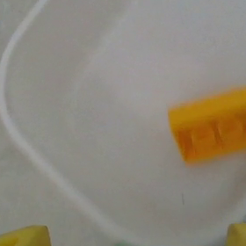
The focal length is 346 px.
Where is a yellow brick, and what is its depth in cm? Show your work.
Position in the image: (215, 126)
Edges: (206, 98), (224, 155)
Apparent size = sqrt((224 - 206)^2 + (155 - 98)^2) = 60 px
Real size: about 3.4 cm
Depth = focal length * real size / apparent size = 346 * 3.4 / 60 = 19.6 cm
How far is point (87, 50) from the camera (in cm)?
25.0
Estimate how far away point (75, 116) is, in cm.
25.1
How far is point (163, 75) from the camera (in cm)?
23.7
